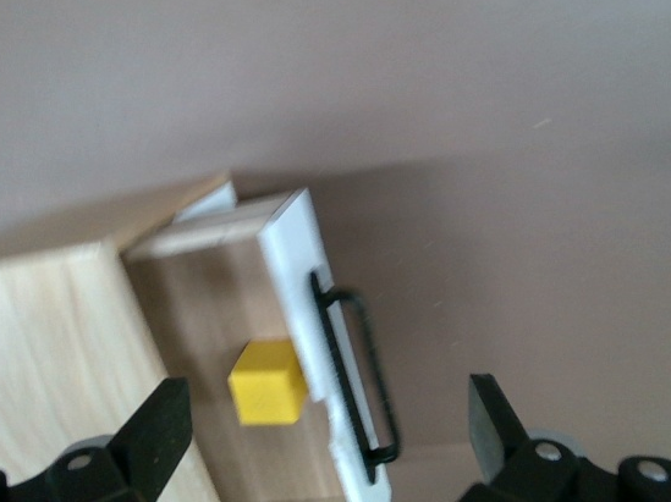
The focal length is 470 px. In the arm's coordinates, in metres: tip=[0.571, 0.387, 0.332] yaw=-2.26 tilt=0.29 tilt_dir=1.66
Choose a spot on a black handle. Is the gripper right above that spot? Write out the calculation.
Black handle: pixel (375, 456)
Where the gripper would land: (415, 165)
Gap right in the image ≈ -0.016 m
Gap up in the image ≈ -0.220 m
Image right, in the arm's axes = (cos(yaw), sin(yaw)) = (cos(-2.26), sin(-2.26)) = (-0.636, -0.772)
Image up, in the arm's axes = (-sin(yaw), cos(yaw)) = (0.772, -0.636)
Move = gap right × image right + gap up × image up = -0.016 × (-0.636, -0.772) + (-0.220) × (0.772, -0.636) = (-0.160, 0.152) m
New position = tip + move = (0.571, 0.387) + (-0.160, 0.152) = (0.411, 0.539) m
Length of the move = √((-0.160)² + 0.152²) = 0.221 m
Lined up (within 0.02 m)? 0.221 ≥ 0.02, so no
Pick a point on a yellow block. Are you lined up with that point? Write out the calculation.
Yellow block: pixel (267, 382)
Where the gripper would land: (415, 165)
Gap right in the image ≈ -0.105 m
Gap up in the image ≈ -0.148 m
Image right, in the arm's axes = (cos(yaw), sin(yaw)) = (cos(-2.26), sin(-2.26)) = (-0.636, -0.772)
Image up, in the arm's axes = (-sin(yaw), cos(yaw)) = (0.772, -0.636)
Move = gap right × image right + gap up × image up = -0.105 × (-0.636, -0.772) + (-0.148) × (0.772, -0.636) = (-0.047, 0.175) m
New position = tip + move = (0.571, 0.387) + (-0.047, 0.175) = (0.524, 0.562) m
Length of the move = √((-0.047)² + 0.175²) = 0.181 m
Lined up (within 0.02 m)? 0.181 ≥ 0.02, so no
